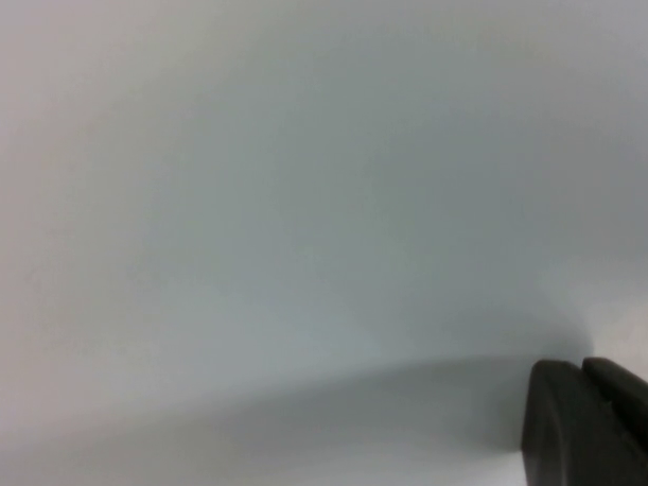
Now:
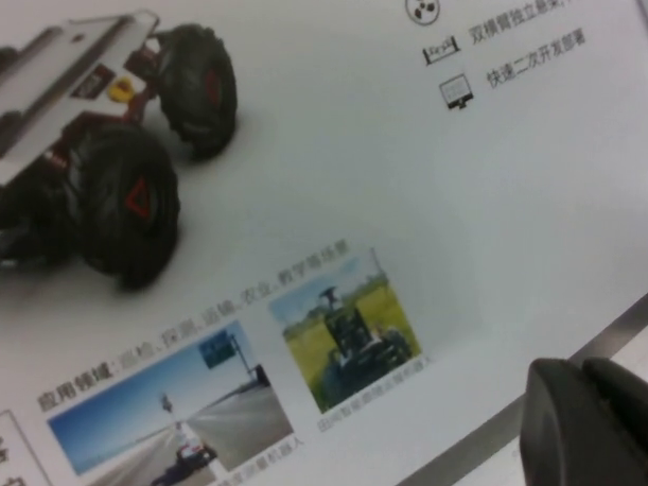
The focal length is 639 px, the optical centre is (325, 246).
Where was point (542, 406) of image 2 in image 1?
on the gripper
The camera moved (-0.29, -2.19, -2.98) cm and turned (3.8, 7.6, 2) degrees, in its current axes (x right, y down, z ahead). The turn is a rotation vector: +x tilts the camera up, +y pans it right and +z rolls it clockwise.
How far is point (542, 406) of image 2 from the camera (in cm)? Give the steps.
Match in image 1: it moves with the camera, so can't triangulate
Estimated depth: about 10.2 cm
